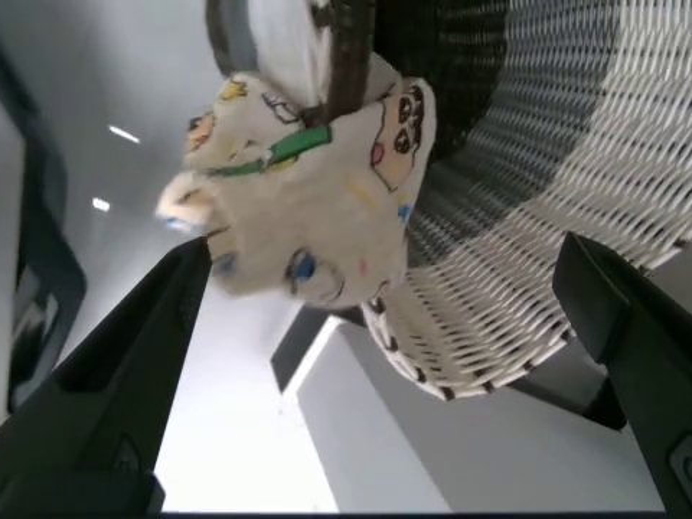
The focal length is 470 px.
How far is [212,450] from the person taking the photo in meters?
0.804

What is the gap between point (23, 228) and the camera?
372mm

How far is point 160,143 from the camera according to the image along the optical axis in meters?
0.599

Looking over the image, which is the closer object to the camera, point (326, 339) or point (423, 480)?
point (423, 480)

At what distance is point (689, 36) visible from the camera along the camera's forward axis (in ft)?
1.078

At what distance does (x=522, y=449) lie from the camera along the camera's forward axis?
1.899ft

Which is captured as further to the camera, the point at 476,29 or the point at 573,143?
the point at 476,29

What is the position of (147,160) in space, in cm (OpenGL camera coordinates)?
(-25.7, 12.8, -60.2)

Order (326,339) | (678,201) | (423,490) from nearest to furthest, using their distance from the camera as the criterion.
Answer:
(678,201) → (423,490) → (326,339)

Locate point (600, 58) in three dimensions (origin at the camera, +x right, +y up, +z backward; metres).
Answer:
(0.224, 0.177, -0.404)

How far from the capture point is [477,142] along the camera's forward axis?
515mm

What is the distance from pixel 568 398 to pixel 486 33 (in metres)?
0.800

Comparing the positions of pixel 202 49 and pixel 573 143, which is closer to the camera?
pixel 573 143

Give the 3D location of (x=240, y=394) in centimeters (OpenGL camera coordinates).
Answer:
(-17.7, -22.5, -77.7)

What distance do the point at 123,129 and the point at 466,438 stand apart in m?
0.552

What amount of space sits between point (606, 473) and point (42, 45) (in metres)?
0.965

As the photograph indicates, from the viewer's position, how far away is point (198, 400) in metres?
0.758

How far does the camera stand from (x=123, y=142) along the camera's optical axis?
0.584 metres

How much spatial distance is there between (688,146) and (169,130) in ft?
1.804

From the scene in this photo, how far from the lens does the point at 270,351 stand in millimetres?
760

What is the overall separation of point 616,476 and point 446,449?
458 mm

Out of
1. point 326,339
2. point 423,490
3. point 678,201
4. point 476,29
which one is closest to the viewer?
point 678,201

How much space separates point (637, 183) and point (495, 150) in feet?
0.538
